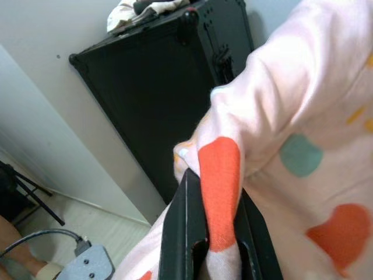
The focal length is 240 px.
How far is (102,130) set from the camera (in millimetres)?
878

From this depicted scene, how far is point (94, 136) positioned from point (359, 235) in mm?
852

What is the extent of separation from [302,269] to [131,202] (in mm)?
1022

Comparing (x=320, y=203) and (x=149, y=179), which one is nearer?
(x=320, y=203)

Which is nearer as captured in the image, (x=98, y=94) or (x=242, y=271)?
(x=242, y=271)

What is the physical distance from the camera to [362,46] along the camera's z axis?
12.9 centimetres

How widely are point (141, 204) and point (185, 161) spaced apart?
1.05 metres

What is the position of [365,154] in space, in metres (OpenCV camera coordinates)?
(0.101, 0.010, 0.133)

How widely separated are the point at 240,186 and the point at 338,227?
0.291 feet

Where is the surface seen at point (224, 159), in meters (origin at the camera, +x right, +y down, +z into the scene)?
(0.012, 0.007, 0.077)

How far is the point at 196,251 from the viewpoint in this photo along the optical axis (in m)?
0.07

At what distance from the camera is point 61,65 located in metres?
0.74

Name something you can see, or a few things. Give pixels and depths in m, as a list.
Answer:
- pillow (303, 146): 0.125 m

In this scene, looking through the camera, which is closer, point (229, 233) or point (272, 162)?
point (229, 233)

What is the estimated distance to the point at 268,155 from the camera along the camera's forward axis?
114mm

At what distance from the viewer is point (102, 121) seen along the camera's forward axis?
34.17 inches

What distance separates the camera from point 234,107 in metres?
0.10

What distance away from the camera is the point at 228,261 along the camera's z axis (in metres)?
0.06
